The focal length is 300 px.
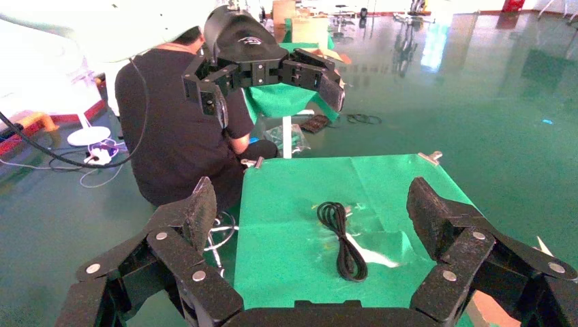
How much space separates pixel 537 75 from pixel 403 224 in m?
3.70

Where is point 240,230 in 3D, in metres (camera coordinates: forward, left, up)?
(0.672, 0.113, -0.144)

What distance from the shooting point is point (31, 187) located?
1.81 metres

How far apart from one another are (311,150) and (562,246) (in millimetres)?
1409

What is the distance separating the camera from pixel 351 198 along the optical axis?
76.0 cm

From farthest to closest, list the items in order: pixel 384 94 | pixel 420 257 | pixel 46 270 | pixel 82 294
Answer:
pixel 384 94 → pixel 46 270 → pixel 420 257 → pixel 82 294

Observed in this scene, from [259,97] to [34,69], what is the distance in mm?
1862

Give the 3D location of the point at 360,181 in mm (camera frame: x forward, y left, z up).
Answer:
(819, -192, -40)

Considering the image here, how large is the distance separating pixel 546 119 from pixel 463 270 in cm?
314.4

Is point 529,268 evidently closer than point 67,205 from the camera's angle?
Yes

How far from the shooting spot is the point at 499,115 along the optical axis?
8.136 feet

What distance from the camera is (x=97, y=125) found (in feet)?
7.53

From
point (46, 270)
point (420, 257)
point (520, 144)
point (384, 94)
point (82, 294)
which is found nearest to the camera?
point (82, 294)

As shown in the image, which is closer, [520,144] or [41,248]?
[41,248]

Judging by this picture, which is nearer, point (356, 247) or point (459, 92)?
point (356, 247)

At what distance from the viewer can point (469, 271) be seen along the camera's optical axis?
8.1 cm

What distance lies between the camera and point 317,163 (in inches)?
35.15

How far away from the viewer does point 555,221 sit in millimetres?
1530

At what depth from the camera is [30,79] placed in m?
2.20

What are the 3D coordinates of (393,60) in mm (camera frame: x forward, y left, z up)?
(3490, -1210, 1249)

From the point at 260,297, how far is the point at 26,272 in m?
1.37

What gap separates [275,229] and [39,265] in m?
1.33

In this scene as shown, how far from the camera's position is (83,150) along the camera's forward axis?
202.6cm
